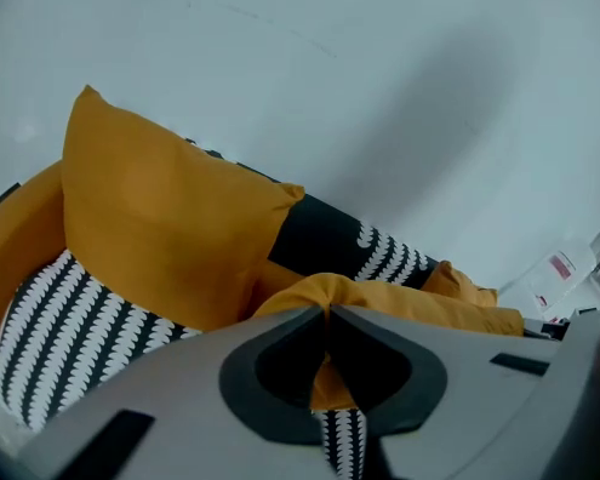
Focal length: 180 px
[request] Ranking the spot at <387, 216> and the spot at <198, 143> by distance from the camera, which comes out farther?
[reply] the spot at <387, 216>
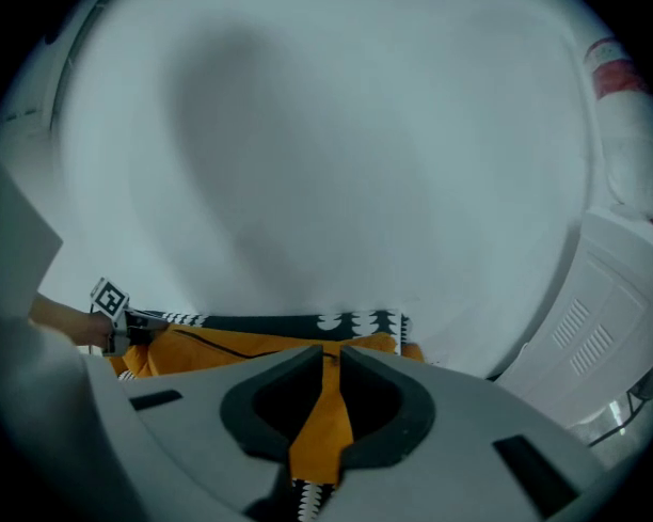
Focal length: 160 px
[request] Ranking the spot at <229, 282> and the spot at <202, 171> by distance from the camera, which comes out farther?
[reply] the spot at <229, 282>
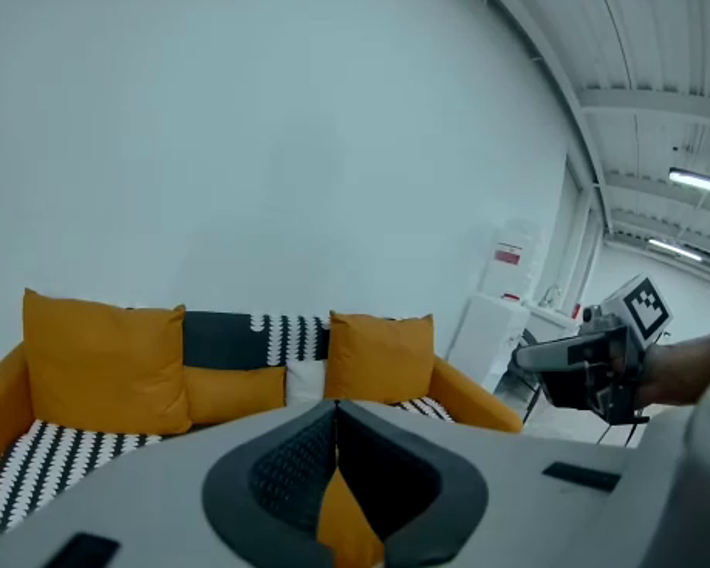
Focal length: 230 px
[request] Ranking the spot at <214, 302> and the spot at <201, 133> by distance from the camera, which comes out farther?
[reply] the spot at <214, 302>
